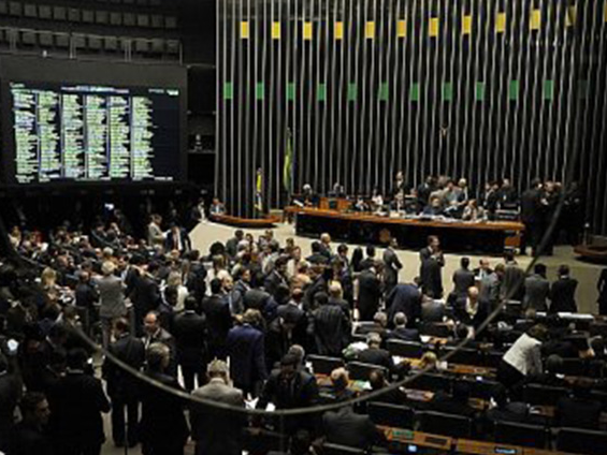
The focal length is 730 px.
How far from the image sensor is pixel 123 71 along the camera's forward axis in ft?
4.94

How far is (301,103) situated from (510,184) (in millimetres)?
1344

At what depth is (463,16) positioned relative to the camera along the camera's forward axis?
1144 mm

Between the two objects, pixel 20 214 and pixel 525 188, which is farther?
pixel 525 188

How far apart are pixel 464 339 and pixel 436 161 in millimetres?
1827

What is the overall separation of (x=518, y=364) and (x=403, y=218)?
2.67 m

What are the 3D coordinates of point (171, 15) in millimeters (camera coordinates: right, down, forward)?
(-275, -441, 1517)

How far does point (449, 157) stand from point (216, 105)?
1753 millimetres

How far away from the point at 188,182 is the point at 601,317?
268 inches

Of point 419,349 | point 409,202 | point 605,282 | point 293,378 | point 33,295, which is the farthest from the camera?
point 605,282

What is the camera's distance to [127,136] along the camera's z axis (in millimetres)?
1845

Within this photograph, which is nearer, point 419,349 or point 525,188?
point 525,188

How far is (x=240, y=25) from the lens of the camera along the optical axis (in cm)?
130

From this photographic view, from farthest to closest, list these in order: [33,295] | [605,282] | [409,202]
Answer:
[605,282], [409,202], [33,295]

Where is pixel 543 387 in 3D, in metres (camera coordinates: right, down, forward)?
(1.73, 1.16, 5.30)

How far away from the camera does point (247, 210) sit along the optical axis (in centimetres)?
255

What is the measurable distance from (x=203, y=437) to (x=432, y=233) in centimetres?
145

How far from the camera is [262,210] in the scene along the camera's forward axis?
2.57 meters

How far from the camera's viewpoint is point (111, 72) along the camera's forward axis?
157 centimetres

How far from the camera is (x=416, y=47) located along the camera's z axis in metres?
1.81

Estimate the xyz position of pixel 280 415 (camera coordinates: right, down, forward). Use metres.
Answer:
(-0.02, 0.21, 0.81)

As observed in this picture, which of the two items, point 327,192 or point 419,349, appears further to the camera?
point 419,349

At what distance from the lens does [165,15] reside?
153 centimetres
